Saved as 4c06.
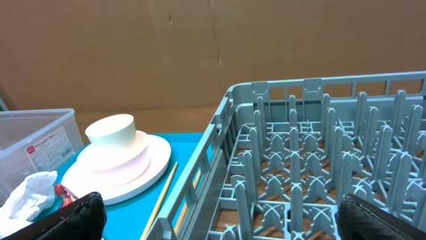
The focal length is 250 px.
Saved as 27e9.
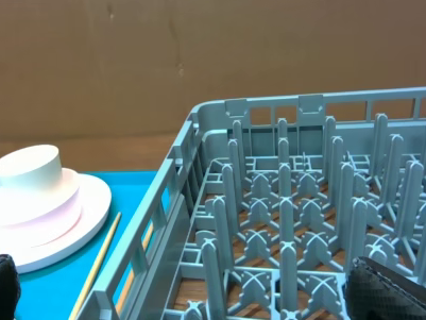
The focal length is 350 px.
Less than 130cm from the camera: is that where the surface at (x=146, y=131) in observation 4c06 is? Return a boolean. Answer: true
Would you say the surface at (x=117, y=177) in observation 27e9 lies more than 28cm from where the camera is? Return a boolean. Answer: true
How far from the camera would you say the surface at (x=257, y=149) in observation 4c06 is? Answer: Close to 36.5cm.
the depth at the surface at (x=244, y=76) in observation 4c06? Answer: I'd estimate 59.4cm.
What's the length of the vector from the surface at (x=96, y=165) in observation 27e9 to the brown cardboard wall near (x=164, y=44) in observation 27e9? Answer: Roughly 23.4cm in a straight line.
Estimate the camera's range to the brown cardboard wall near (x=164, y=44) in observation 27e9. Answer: The brown cardboard wall near (x=164, y=44) in observation 27e9 sits about 56.5cm away.
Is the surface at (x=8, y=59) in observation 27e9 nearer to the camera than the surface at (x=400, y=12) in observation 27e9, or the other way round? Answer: Looks like the surface at (x=400, y=12) in observation 27e9.
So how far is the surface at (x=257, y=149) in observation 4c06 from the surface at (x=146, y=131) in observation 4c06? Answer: Around 31.8cm, point to point.
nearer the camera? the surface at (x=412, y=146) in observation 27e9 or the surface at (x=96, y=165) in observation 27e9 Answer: I'd say the surface at (x=412, y=146) in observation 27e9.
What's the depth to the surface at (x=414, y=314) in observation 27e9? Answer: About 7.3cm.
